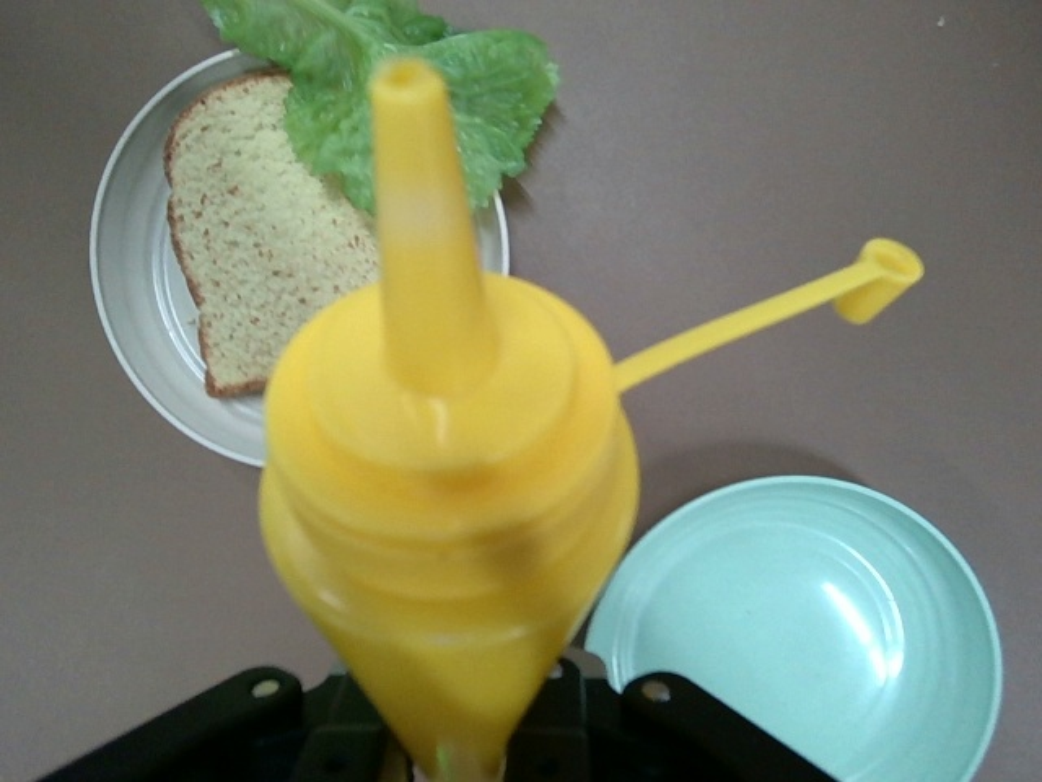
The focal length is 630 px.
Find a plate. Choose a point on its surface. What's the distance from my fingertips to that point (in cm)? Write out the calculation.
Where the fingertips would meet: at (483, 623), depth ≈ 16.4 cm
Plate: at (805, 598), depth ≈ 31.8 cm
Ahead = object depth - fingertip depth = 31.8 - 16.4 = 15.4 cm
Right of the fingertips ≈ 15.3 cm
Down from the fingertips ≈ 4.4 cm
Straight-line distance = √(ahead² + right² + down²) = √(15.4² + 15.3² + 4.4²) = 22.1 cm
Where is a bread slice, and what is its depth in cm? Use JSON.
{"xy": [269, 240], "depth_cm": 29.2}
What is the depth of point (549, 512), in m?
0.075
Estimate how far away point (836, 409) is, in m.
0.315
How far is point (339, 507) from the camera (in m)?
0.070
